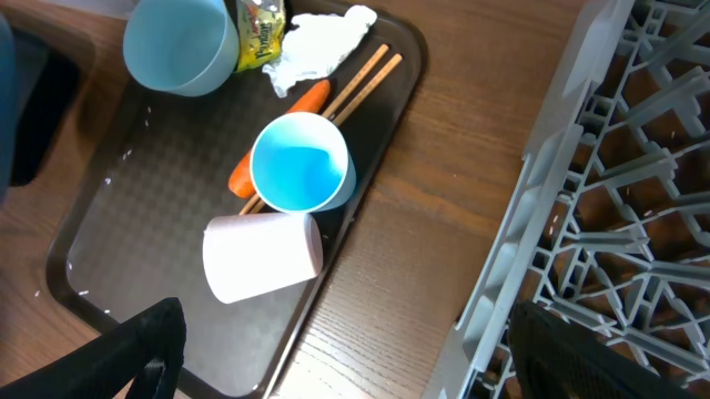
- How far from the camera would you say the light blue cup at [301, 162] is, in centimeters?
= 32.9
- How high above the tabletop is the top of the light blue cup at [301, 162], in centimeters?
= 8.0
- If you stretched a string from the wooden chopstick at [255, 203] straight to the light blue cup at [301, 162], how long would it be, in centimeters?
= 6.8
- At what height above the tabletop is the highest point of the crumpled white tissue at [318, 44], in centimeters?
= 2.7
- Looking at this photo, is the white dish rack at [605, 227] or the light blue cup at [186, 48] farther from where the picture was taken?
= light blue cup
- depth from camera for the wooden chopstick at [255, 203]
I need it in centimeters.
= 35.6
